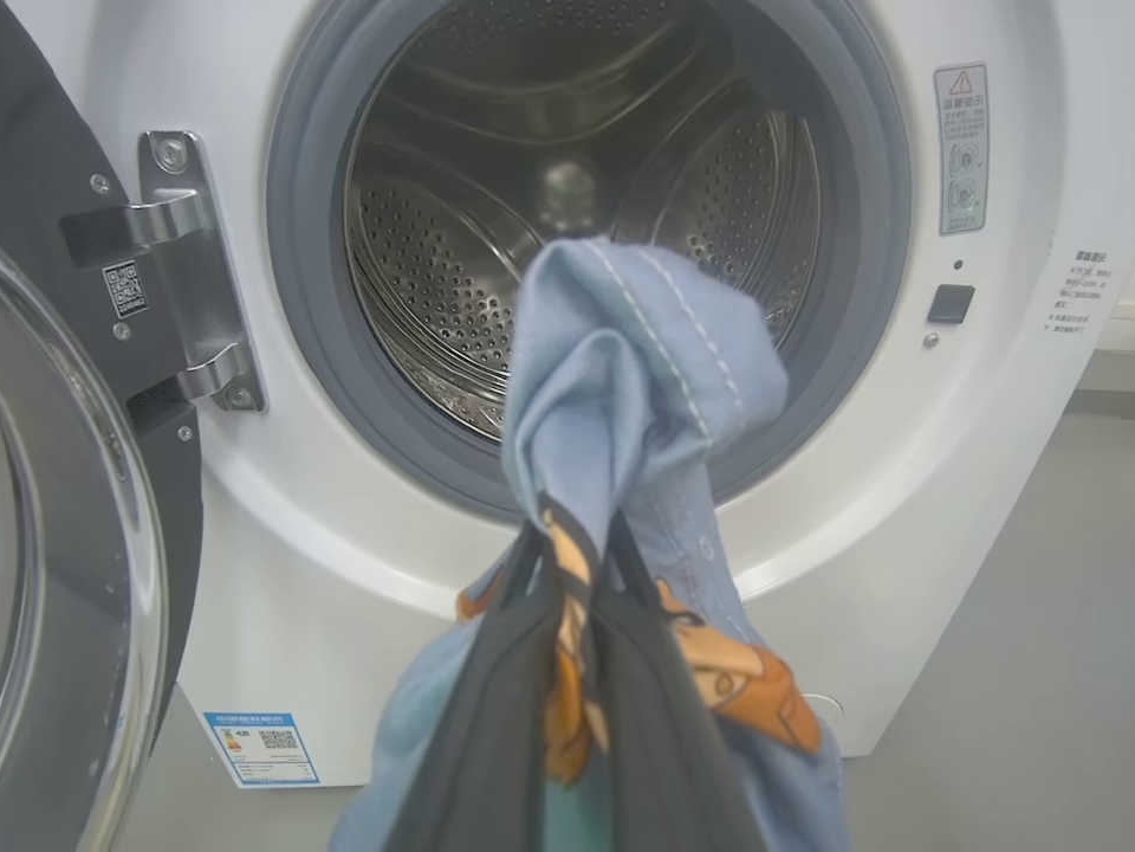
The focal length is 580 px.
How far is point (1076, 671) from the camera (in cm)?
64.4
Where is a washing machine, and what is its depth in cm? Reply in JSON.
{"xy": [273, 179], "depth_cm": 26.0}
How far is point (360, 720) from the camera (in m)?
0.43
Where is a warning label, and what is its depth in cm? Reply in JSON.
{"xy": [955, 81], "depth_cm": 26.4}
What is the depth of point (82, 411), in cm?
14.1
